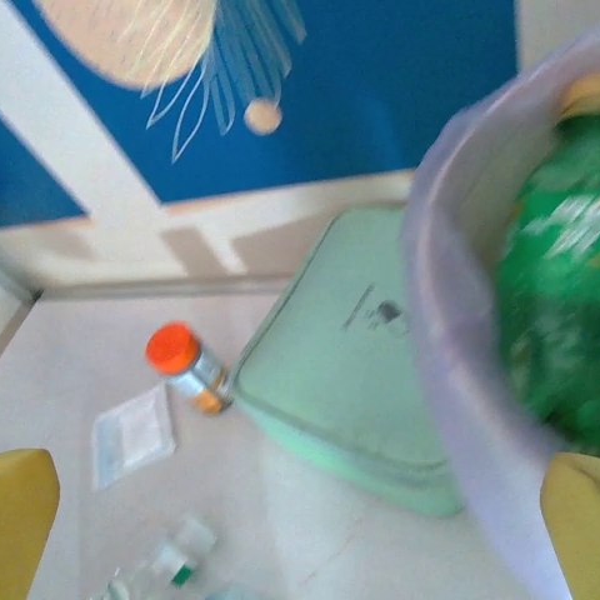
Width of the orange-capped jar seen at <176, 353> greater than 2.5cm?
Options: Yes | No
Yes
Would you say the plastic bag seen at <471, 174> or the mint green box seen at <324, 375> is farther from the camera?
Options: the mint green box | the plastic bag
the mint green box
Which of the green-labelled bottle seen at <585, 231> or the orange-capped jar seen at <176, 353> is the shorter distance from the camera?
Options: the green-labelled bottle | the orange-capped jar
the green-labelled bottle
